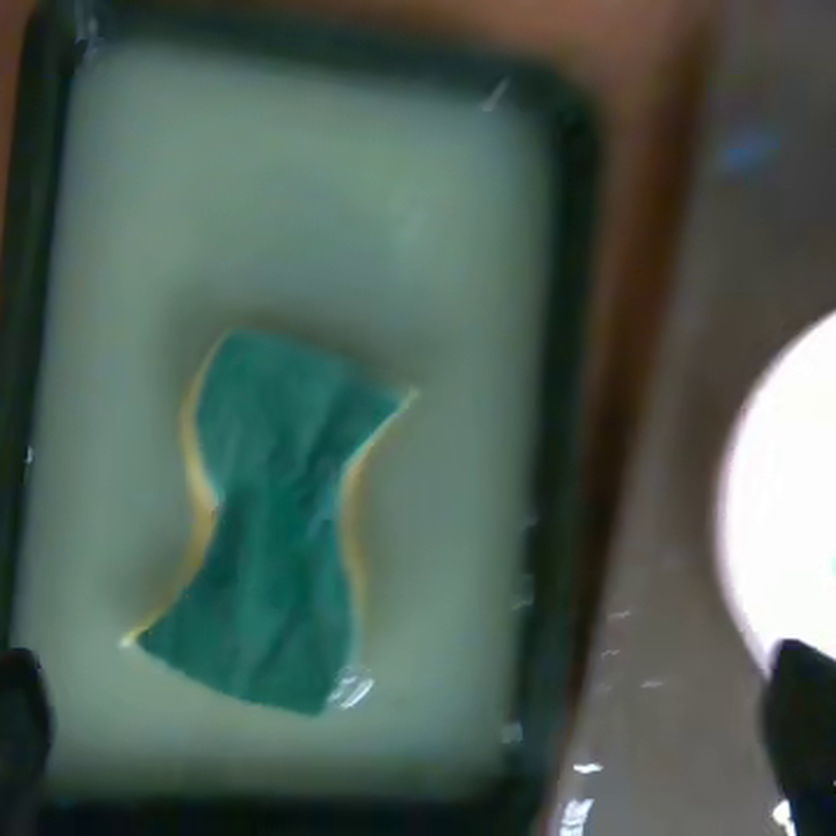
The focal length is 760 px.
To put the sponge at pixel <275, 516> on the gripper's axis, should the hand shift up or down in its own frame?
down
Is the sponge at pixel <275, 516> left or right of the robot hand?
left
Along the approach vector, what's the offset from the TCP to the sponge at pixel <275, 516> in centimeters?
13.7 centimetres
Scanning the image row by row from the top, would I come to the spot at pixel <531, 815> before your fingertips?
no
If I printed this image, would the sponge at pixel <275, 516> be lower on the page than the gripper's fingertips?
no
